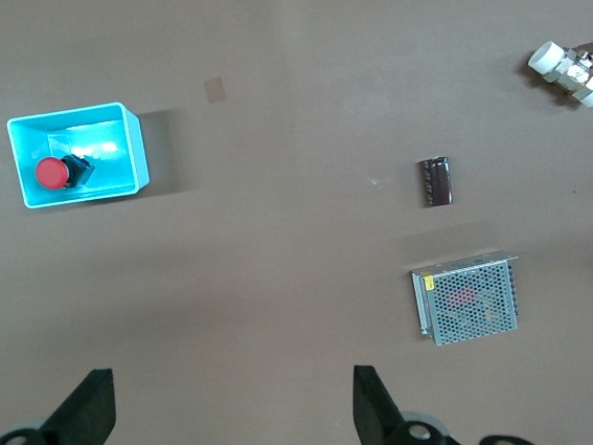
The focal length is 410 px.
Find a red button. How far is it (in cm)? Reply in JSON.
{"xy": [52, 174], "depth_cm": 47.9}
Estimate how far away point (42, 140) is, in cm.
53.2
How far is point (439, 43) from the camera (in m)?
0.52
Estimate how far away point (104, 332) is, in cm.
58.7
